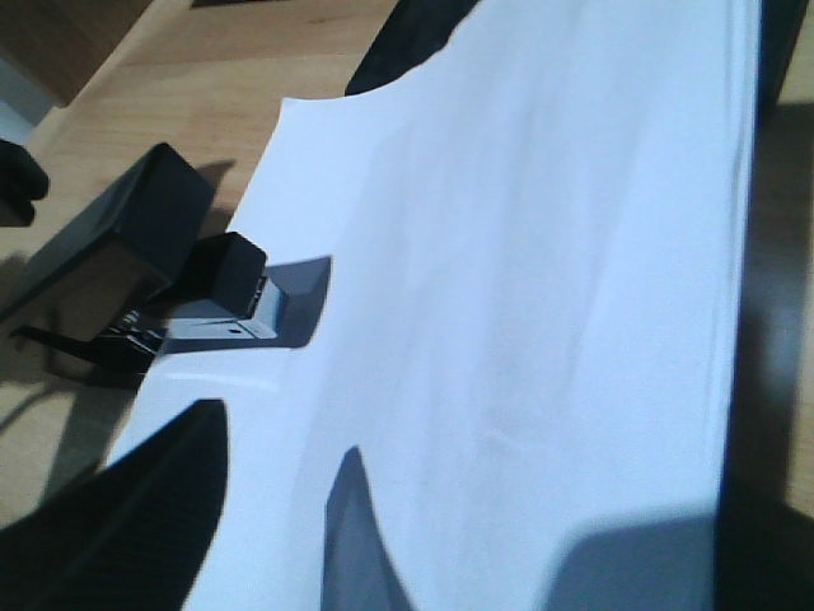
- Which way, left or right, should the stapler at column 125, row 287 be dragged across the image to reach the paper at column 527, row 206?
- right
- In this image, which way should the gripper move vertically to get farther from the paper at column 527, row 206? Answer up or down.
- down
